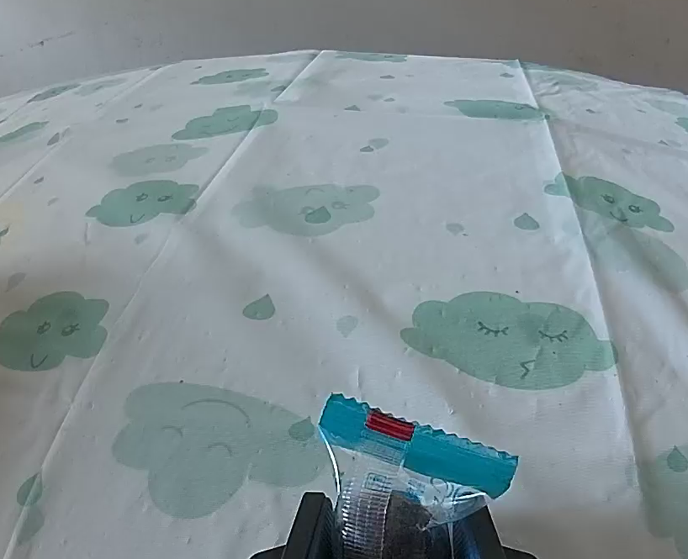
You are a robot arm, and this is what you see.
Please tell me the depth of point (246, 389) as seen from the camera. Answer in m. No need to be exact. 0.16
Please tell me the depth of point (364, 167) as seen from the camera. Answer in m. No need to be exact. 0.26
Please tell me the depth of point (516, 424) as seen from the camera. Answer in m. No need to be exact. 0.14
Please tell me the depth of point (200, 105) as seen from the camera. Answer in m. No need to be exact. 0.37
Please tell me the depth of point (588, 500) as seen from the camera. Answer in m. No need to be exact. 0.12
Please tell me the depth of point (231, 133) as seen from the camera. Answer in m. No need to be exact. 0.32
